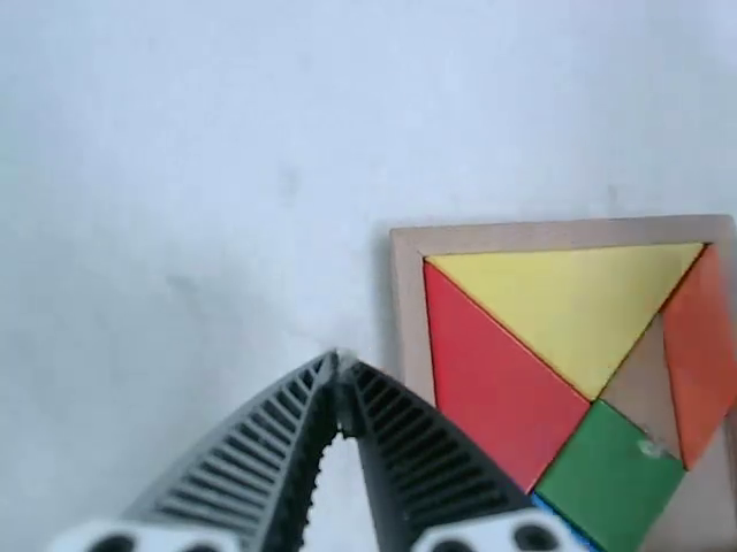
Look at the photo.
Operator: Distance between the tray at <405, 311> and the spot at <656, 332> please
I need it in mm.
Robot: 79
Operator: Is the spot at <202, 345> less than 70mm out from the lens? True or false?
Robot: False.
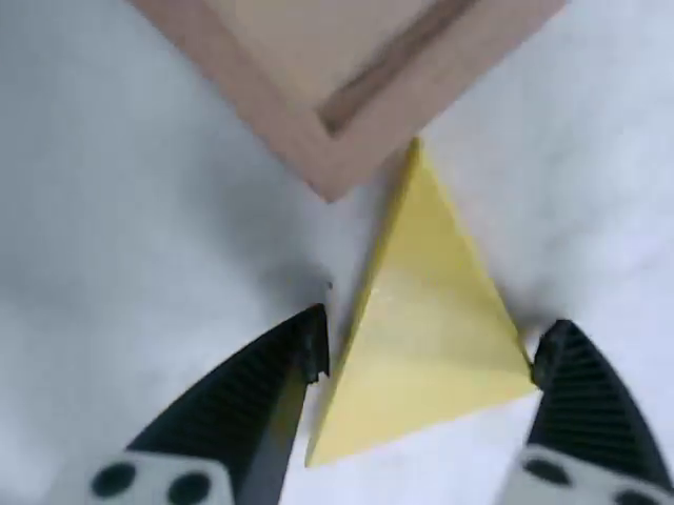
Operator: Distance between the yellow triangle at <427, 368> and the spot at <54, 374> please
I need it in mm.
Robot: 106
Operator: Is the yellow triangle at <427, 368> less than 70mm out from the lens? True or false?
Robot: False.
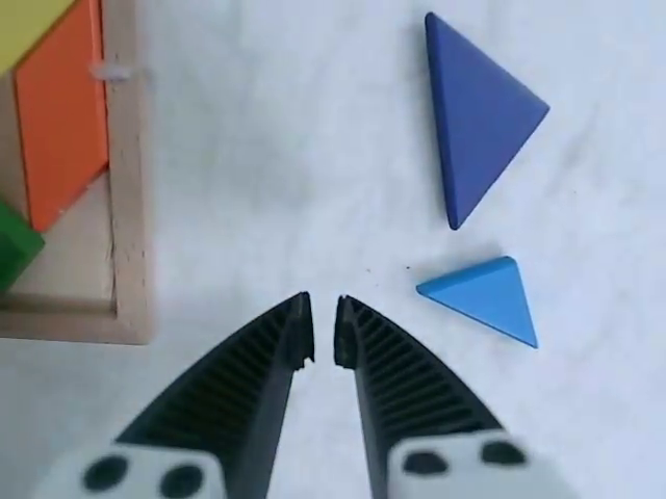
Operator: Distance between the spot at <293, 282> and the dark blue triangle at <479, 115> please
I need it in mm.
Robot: 82
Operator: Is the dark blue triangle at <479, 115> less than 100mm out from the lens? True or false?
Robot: False.
